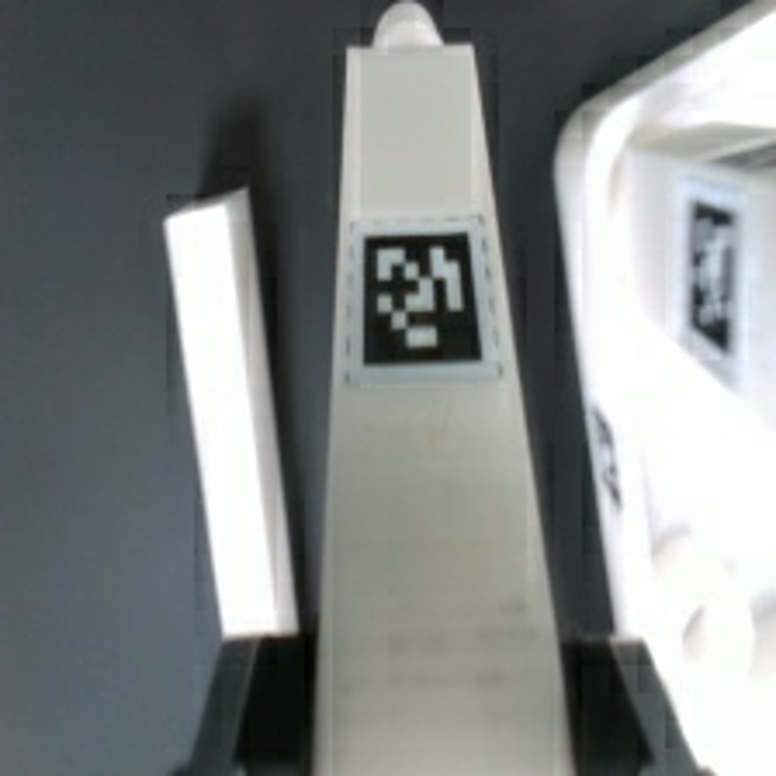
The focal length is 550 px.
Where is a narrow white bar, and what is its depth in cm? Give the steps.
Location: (226, 417)
Edges: (191, 420), (270, 410)
Size in the image = √((270 − 191)² + (420 − 410)²) = 80 px
True size ≈ 3.0 cm
Distance = focal length × true size ÷ size in the image = 550 × 3.0 ÷ 80 = 20.6 cm
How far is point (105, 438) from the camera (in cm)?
22.9
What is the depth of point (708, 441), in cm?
23.0
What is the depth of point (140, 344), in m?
0.223
